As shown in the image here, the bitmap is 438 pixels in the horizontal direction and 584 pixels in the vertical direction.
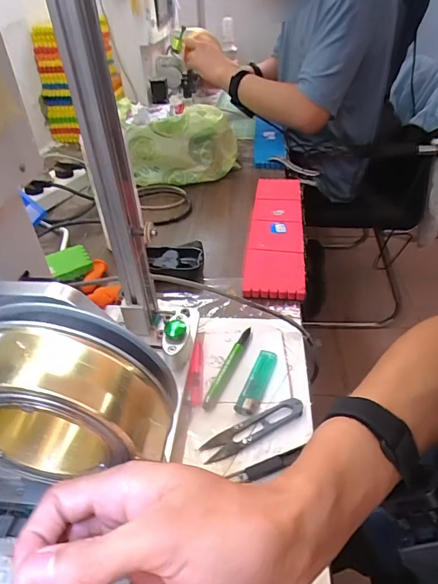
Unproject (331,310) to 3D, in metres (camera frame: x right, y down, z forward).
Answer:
(0.468, 0.075, 1.621)

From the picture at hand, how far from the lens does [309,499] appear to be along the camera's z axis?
0.593 ft

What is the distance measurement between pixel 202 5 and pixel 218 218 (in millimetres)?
978

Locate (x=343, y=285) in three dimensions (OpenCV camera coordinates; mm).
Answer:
(520, -29, 1629)

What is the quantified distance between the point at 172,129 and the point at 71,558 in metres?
0.708

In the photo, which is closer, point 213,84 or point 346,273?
point 213,84

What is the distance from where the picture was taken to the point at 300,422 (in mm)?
367

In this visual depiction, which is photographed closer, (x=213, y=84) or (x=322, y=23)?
(x=322, y=23)

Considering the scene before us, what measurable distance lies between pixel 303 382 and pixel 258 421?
0.067m

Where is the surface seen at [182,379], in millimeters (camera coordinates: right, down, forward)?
(-38, 89, 395)

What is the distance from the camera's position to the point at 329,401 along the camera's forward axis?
1.158 metres

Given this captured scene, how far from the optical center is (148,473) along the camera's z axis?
184 millimetres

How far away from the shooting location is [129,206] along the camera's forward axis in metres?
0.359

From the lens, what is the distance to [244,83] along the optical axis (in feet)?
2.752

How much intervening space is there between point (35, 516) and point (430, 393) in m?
0.249

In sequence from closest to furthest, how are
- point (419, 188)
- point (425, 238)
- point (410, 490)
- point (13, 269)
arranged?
point (410, 490)
point (13, 269)
point (419, 188)
point (425, 238)

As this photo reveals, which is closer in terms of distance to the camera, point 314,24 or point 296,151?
point 314,24

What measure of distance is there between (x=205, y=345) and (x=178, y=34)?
3.314ft

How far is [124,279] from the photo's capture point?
0.394m

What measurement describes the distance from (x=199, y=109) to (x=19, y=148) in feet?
1.720

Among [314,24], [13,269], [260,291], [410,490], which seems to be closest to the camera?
[410,490]

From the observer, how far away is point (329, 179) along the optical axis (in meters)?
1.038

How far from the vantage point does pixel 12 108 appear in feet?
0.996
